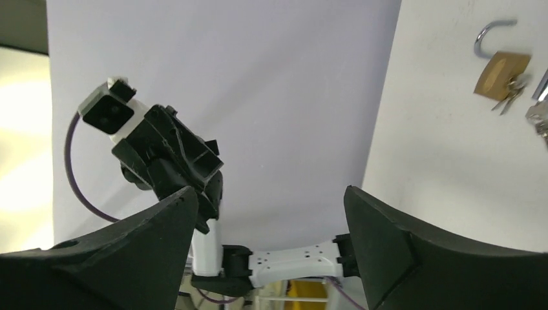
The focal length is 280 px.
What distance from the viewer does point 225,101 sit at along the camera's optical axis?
31.29 inches

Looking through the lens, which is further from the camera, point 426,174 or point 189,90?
point 189,90

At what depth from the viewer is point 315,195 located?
35.54 inches

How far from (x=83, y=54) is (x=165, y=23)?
0.766ft

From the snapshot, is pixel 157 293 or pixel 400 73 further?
pixel 400 73

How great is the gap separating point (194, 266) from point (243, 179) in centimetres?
34.6

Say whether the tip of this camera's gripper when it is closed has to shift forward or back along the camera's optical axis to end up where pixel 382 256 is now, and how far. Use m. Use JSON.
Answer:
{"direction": "back", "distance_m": 0.051}

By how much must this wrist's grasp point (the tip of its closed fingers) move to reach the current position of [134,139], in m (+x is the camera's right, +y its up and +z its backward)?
(-0.161, 0.039, -0.172)

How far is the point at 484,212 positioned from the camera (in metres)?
0.42

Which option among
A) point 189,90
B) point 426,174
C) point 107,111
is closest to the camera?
point 107,111

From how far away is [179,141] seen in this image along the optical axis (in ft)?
0.99

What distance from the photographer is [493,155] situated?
415mm

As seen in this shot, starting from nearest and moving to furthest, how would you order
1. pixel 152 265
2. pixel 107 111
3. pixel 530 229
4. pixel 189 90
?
1. pixel 152 265
2. pixel 107 111
3. pixel 530 229
4. pixel 189 90

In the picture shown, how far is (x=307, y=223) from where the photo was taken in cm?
92.3

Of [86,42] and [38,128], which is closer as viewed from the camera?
[86,42]

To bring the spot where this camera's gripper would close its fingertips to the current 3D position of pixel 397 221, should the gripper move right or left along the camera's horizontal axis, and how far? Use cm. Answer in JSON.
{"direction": "right", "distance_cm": 4.3}

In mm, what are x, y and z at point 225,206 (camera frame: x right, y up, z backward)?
(-154, -155, -872)

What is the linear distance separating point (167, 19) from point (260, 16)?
24.7 cm

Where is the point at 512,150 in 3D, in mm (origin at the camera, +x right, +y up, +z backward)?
(333, 10, -386)

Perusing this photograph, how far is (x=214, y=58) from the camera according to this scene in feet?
2.50

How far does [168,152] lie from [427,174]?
0.50 metres

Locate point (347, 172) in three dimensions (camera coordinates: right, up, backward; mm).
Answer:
(236, -49, -899)

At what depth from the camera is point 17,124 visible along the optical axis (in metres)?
1.49

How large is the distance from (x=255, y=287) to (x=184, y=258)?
1.679 feet

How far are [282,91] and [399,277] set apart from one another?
75.7 cm

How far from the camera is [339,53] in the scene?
0.80 metres

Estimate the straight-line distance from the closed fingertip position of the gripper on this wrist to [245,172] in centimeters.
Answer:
70.9
